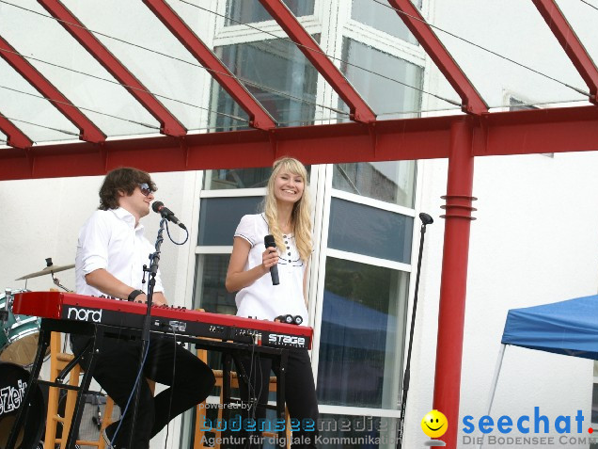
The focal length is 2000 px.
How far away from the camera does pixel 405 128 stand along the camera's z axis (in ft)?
43.9

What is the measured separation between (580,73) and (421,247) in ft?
5.49

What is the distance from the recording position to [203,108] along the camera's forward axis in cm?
1431

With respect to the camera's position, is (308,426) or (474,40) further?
(474,40)

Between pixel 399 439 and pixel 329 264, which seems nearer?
pixel 399 439

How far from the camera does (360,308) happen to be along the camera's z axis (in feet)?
53.5

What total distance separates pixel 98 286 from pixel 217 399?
7.37 m

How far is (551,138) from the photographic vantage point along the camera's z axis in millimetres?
12288

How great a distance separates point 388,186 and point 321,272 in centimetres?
129

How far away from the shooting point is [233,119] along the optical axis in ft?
47.5

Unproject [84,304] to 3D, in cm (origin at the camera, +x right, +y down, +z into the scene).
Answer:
(-84, 31, 786)

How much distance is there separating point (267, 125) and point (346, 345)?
2675 millimetres

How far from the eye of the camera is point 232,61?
15571mm

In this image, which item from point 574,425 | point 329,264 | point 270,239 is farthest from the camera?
point 574,425

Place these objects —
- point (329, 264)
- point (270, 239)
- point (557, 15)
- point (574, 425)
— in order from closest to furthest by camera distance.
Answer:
point (270, 239) → point (557, 15) → point (329, 264) → point (574, 425)

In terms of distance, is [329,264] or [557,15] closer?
[557,15]

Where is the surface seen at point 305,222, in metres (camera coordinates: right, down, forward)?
(0.03, -0.01, 9.41)

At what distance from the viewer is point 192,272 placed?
55.2ft

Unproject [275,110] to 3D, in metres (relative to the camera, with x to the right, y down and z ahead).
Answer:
(-0.17, -0.80, 14.13)

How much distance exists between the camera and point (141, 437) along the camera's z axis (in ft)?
29.2

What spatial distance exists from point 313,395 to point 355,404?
285 inches

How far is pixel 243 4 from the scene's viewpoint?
49.2 ft

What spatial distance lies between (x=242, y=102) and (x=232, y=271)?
488 centimetres
